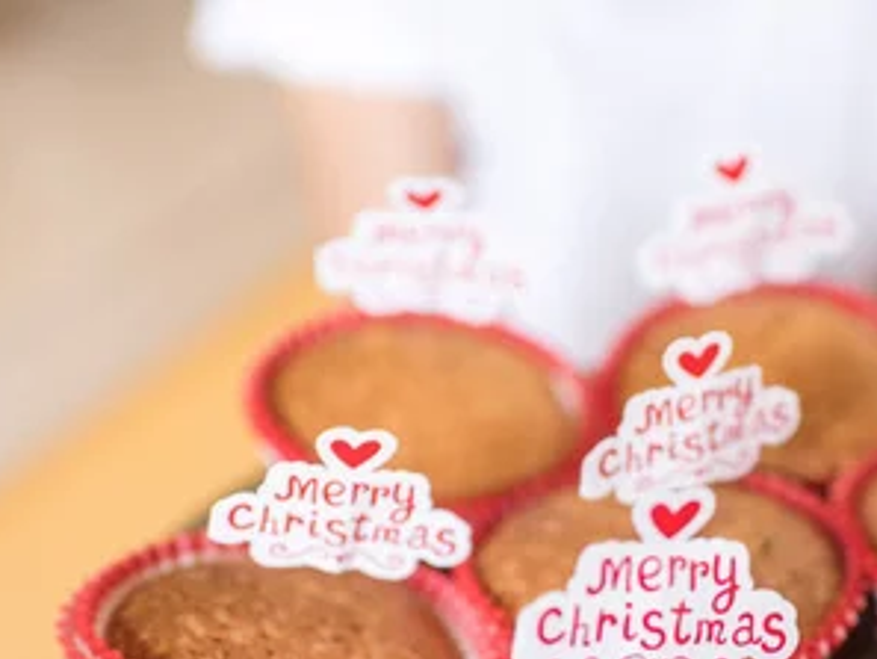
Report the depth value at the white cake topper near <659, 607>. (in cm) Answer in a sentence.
It's about 39.1 centimetres away.
